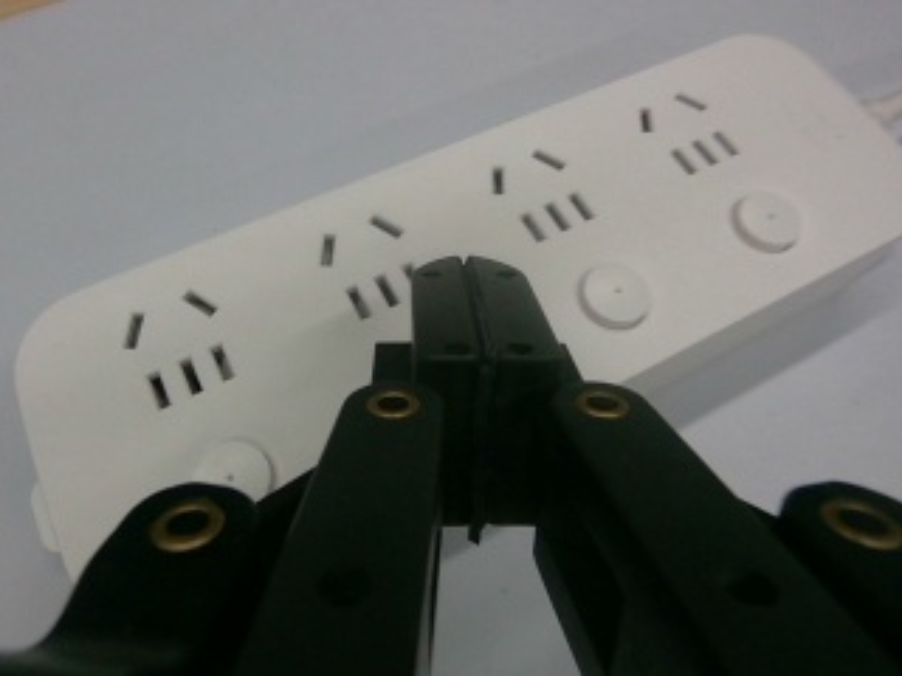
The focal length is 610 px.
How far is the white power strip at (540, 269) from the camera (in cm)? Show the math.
Physical size: about 20.1 cm
Endpoints: (34, 460), (888, 138)
Apparent size = sqrt((888 - 34)^2 + (460 - 138)^2) = 913 px
Depth = focal length * physical size / apparent size = 610 * 20.1 / 913 = 13.4 cm
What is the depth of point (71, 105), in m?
0.184
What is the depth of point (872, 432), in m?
0.152
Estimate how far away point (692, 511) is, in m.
0.061
